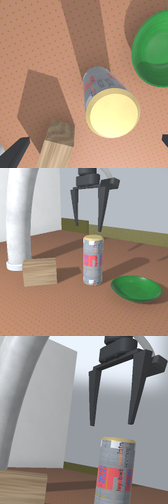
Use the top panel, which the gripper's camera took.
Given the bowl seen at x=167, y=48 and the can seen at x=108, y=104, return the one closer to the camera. The can, by the look of it.
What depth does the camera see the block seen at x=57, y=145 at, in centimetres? The block seen at x=57, y=145 sits about 22.6 cm away.
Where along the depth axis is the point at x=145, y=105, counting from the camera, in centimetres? About 28.0 cm from the camera.
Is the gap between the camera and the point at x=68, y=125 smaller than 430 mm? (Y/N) Y
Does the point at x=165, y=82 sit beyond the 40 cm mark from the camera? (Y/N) N
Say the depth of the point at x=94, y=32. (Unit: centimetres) Somewhere near 24.0 cm.
